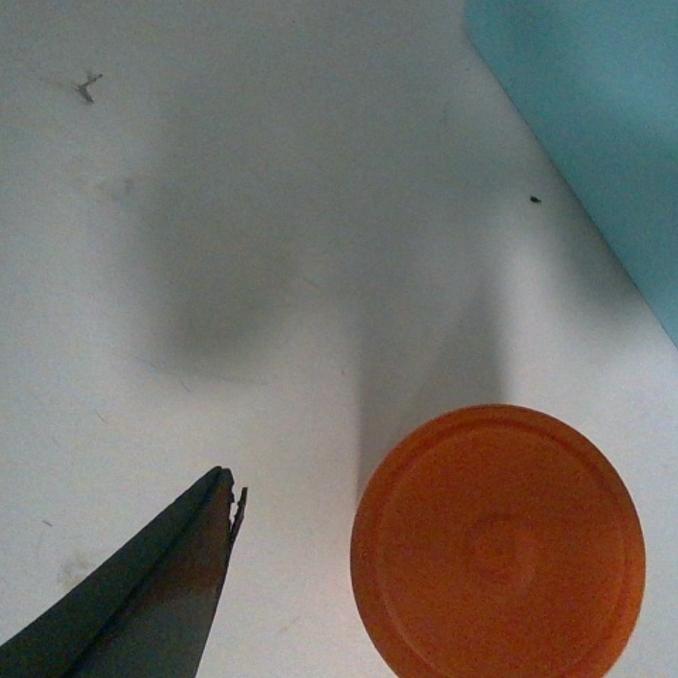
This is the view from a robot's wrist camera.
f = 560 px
Centering the tool tip on the orange cylinder calls for a sideways translation of 0.8cm right.
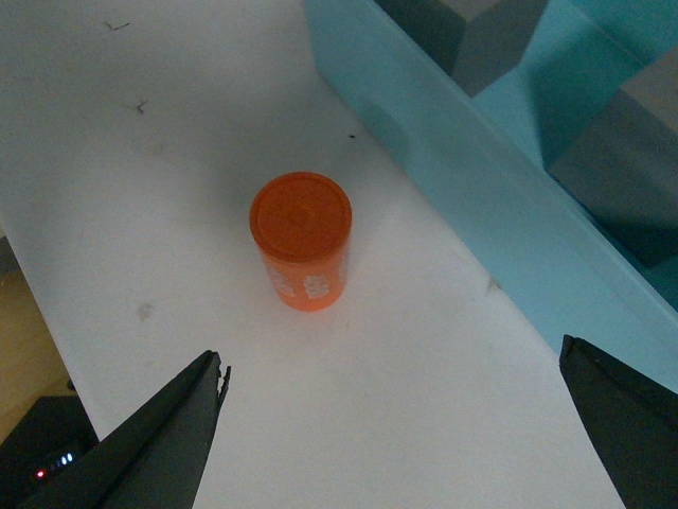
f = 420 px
Centering the tool tip on the cylinder calls for a sideways translation of 2.4cm left.
